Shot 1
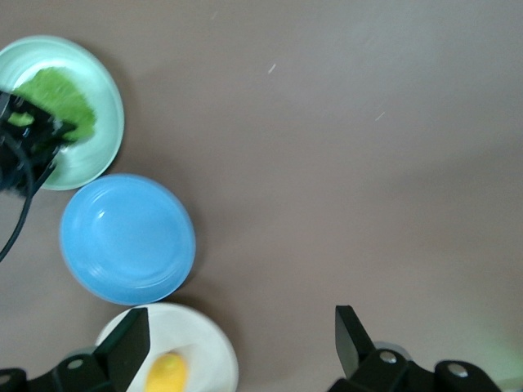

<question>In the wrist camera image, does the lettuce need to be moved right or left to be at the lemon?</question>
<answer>right</answer>
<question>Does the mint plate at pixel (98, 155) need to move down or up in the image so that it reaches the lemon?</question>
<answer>down</answer>
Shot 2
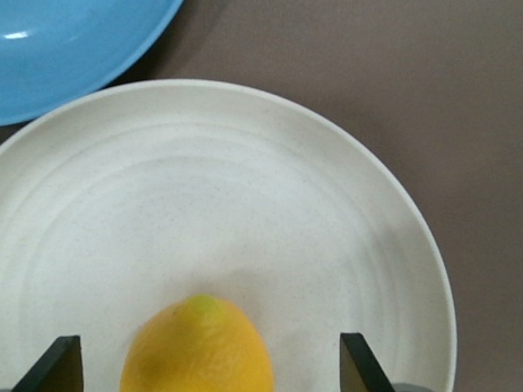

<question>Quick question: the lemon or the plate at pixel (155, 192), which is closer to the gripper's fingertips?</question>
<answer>lemon</answer>
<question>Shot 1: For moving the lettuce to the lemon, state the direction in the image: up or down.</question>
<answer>down</answer>
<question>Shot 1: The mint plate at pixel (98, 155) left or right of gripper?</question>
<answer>left</answer>
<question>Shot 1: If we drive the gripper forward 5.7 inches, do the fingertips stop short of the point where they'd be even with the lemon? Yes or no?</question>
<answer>yes</answer>
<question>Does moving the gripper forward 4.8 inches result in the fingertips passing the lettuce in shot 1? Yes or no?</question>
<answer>no</answer>
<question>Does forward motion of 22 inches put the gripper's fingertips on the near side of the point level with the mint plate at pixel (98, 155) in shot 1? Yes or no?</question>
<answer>no</answer>
